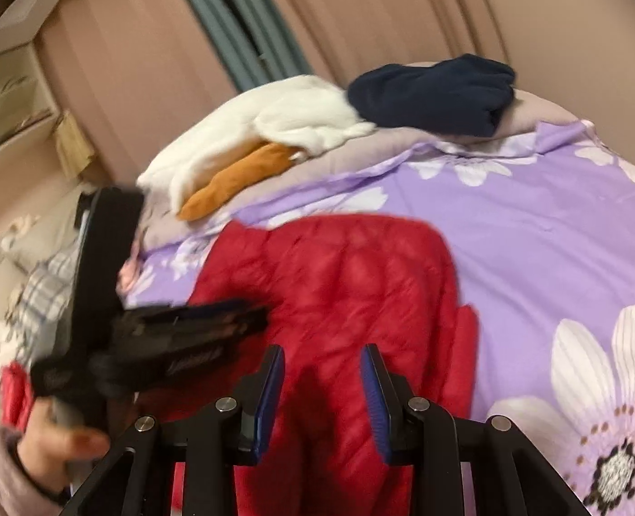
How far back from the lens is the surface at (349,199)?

18.1 inches

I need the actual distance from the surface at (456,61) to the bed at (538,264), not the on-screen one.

16.9 inches

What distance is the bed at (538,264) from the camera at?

7.9 inches

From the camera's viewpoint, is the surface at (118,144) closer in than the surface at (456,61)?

no

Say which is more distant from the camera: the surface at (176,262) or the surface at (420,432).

the surface at (176,262)

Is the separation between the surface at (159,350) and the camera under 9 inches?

yes

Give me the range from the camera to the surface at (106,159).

52.1 inches

